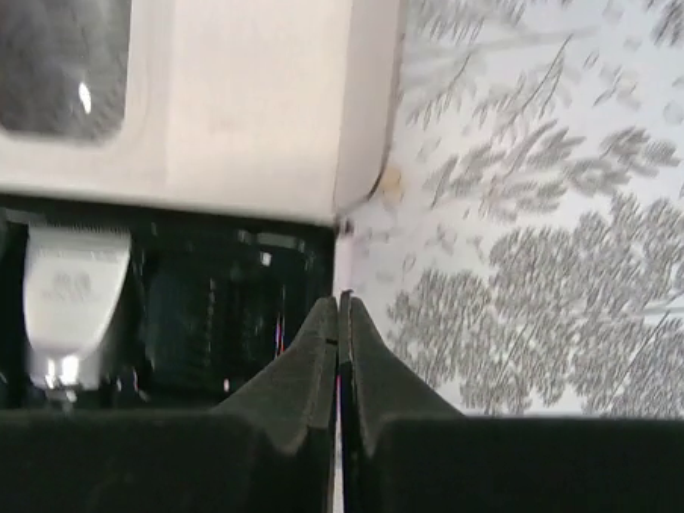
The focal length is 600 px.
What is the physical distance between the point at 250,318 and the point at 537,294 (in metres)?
0.126

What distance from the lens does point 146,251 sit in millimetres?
209

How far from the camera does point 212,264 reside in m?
0.208

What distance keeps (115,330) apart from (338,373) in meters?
0.142

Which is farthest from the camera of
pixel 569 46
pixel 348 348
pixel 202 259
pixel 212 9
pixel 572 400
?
pixel 572 400

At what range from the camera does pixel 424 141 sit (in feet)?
0.813

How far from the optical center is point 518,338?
0.261m

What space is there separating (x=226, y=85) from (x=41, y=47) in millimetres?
60

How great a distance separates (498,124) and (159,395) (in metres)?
0.171

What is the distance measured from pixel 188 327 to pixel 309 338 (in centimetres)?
11.3

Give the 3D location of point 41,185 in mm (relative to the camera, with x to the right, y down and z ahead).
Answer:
(-99, -23, 194)

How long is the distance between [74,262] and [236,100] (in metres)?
0.083

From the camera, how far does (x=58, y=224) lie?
0.203 meters

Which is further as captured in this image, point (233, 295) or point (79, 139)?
point (233, 295)

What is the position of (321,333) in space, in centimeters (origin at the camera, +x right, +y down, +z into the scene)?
(-0.4, 1.5, 11.6)

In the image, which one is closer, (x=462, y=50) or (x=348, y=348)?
(x=348, y=348)

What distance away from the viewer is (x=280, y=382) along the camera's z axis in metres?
0.092

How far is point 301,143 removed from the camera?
191mm

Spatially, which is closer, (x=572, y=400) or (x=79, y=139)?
(x=79, y=139)

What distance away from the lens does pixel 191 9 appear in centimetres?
18.6

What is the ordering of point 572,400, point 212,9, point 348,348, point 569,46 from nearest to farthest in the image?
point 348,348
point 212,9
point 569,46
point 572,400

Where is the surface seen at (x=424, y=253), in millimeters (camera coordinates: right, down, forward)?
(35, -1, 256)

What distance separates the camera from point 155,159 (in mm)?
192
